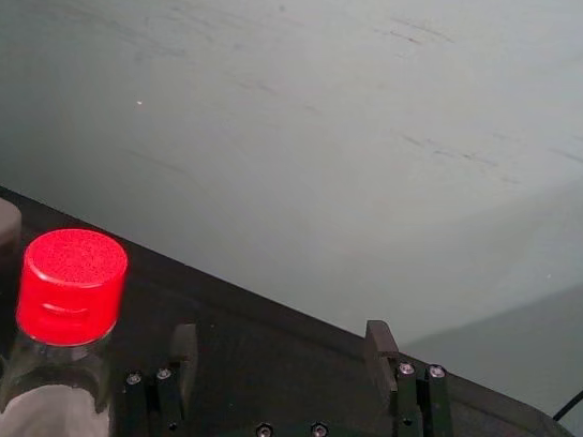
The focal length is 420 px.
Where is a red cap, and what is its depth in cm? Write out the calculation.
Location: (73, 271)
Edges: (65, 345), (79, 229)
Size in the image = √((79 - 65)² + (345 - 229)²) = 117 px
Real size ≈ 3.5 cm
Distance = focal length × real size / size in the image = 420 × 3.5 / 117 = 12.6 cm
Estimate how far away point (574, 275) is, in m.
0.63
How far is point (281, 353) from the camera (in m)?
0.35
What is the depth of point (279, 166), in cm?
67.3
